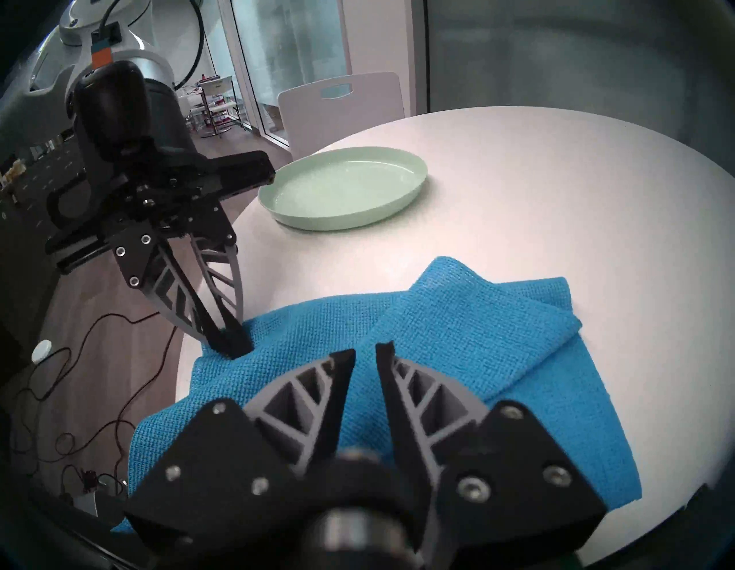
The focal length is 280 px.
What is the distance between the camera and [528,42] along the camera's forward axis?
0.673m

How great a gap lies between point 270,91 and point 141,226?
358.2 cm

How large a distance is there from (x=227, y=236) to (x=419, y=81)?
3.952ft

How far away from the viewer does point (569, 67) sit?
0.617 metres

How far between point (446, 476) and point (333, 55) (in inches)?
86.39

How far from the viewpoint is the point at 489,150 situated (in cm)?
36.8

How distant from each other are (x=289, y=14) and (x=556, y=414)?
2814 millimetres

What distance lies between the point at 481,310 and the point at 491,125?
1.456 ft

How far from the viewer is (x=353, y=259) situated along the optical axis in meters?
0.224

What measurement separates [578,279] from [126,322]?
1.788 m

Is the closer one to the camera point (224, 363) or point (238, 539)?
point (238, 539)

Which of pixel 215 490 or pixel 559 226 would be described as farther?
pixel 559 226

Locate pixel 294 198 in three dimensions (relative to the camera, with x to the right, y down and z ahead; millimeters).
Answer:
(-81, -93, 319)

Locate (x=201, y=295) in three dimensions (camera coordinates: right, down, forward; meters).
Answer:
(-0.126, 0.014, 0.208)

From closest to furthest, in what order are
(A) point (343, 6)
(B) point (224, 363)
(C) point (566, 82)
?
(B) point (224, 363), (C) point (566, 82), (A) point (343, 6)

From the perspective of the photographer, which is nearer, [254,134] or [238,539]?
[238,539]

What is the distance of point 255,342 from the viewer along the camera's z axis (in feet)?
0.551

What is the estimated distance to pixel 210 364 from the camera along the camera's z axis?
0.511 feet

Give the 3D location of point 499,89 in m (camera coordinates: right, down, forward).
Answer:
(0.456, -0.633, 0.846)

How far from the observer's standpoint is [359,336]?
0.535ft

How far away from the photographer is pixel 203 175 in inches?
6.28

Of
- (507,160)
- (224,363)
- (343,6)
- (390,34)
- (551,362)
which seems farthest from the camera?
(343,6)

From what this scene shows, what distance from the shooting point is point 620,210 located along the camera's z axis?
0.768 feet
